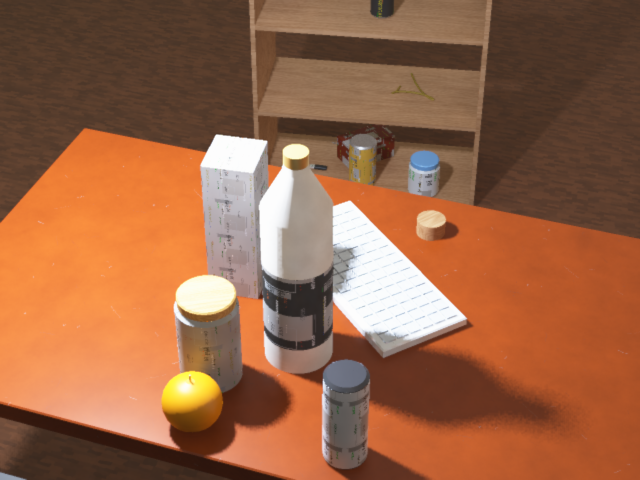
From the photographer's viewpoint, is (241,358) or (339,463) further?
(241,358)

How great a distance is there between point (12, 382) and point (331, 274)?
0.428m

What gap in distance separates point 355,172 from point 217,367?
1.588 m

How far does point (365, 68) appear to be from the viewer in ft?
10.348

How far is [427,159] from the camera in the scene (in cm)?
307.2

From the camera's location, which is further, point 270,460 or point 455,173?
point 455,173

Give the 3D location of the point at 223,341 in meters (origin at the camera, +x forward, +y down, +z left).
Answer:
(1.551, 0.122, 0.116)

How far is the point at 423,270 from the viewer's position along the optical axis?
1.798m

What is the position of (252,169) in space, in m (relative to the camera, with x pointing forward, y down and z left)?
(1.623, -0.089, 0.085)

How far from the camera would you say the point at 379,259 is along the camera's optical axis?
179.0 centimetres

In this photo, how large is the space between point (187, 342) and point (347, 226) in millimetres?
384

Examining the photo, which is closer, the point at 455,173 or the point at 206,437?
the point at 206,437

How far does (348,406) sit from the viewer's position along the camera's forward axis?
1.440 meters

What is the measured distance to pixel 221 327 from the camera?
5.039 ft

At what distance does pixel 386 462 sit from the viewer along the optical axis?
1518mm

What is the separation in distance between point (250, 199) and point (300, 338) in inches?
7.55

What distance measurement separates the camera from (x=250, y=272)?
172.2cm
